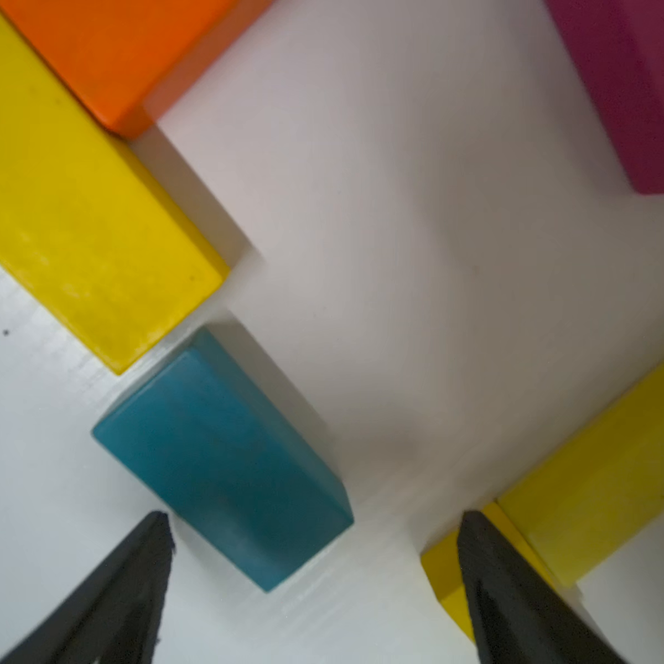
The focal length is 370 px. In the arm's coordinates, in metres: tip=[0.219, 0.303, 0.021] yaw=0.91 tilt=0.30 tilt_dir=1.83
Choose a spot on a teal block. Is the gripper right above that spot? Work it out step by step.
Teal block: at (223, 447)
Going straight down, the gripper lands at: (309, 541)
Offset right in the image: about -0.020 m
Offset up in the image: about 0.026 m
Image right, in the arm's axes = (cos(yaw), sin(yaw)) = (cos(0.91), sin(0.91)) = (0.614, 0.790)
Image up, in the arm's axes = (-sin(yaw), cos(yaw)) = (-0.790, 0.614)
Move = offset right * image right + offset up * image up = -0.020 * (0.614, 0.790) + 0.026 * (-0.790, 0.614) = (-0.033, 0.000) m
Goal = tip + move = (0.219, 0.303) + (-0.033, 0.000) = (0.186, 0.303) m
Length of the move = sqrt((-0.033)^2 + 0.000^2) = 0.033 m
Lined up (within 0.02 m)? 0.033 >= 0.02, so no
